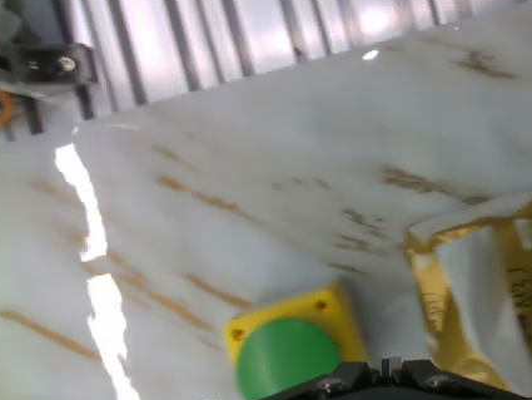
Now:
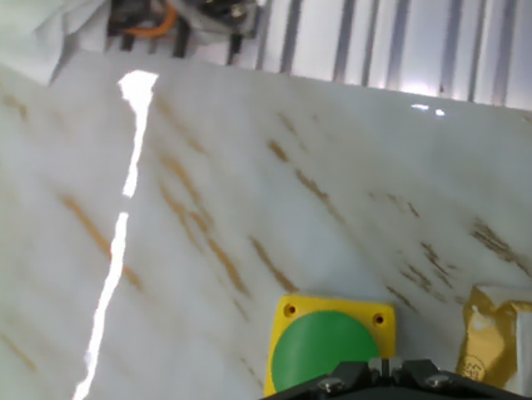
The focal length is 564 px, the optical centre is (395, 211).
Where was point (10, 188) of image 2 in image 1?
out of view
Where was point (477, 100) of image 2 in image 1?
[335, 50]
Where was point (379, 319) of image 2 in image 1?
[322, 305]
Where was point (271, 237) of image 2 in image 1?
[202, 265]
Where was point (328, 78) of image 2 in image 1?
[185, 90]
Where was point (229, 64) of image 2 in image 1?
[88, 118]
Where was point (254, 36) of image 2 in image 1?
[97, 80]
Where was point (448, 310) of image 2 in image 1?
[392, 260]
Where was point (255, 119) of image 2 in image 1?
[136, 162]
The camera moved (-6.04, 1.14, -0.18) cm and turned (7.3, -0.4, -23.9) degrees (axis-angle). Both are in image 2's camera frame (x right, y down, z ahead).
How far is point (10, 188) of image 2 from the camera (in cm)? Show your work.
Match in image 1: out of view, so can't triangulate
Estimated depth ≈ 41.2 cm
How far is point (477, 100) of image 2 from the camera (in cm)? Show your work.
Match in image 1: (335, 50)
Lens distortion: small
With the camera's turn undone = (335, 50) rotated by (-7.3, 0.4, 23.9) degrees = (394, 114)
Shift in x = 394 - 477 = -83 px
Pixels from centre = 394 - 395 = -1 px
Depth = (focal length × move right - pixels from centre × move ahead) / shift = (564 × (-6.04) - (-1) × (-0.18)) / (-83) = (-3406.56 - 0.18) / (-83) = -3406.74 / (-83) = 41.0 cm
